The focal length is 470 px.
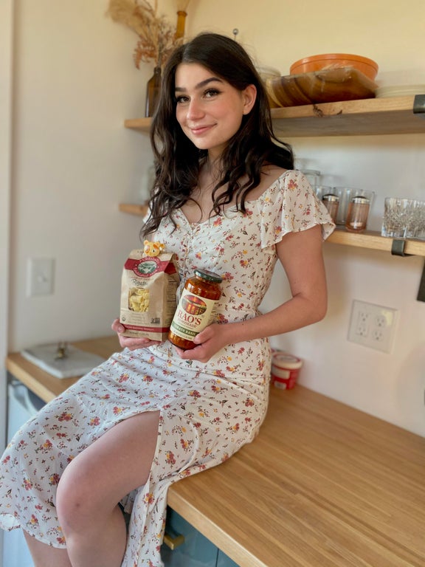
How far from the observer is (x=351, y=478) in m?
0.96

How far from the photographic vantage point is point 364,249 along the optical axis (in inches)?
49.9

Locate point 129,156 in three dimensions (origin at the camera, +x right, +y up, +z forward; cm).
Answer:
(-30, 46, 167)

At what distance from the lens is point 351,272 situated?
129cm

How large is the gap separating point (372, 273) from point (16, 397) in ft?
3.67

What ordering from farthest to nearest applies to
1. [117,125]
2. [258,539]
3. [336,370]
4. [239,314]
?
1. [117,125]
2. [336,370]
3. [239,314]
4. [258,539]

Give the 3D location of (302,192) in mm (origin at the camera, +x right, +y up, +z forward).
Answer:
(201, 202, 1036)

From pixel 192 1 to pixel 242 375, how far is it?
4.47 feet

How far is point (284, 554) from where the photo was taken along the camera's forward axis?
28.3 inches

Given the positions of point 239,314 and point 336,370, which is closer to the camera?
point 239,314

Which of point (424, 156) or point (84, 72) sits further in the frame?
point (84, 72)

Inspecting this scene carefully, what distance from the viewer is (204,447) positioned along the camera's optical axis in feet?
3.00

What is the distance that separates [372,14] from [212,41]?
0.46m

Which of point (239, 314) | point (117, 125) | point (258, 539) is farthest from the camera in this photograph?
point (117, 125)

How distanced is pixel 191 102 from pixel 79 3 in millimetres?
706

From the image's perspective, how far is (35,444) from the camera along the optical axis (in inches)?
35.5

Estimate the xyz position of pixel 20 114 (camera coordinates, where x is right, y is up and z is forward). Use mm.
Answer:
(-569, 499, 1381)

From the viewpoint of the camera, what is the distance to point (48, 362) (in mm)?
1395

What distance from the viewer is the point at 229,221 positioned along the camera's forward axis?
3.47ft

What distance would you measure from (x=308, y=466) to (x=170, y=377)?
1.15ft

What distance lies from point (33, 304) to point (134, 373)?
2.06ft

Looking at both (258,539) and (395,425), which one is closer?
(258,539)

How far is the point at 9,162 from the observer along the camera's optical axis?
53.7 inches
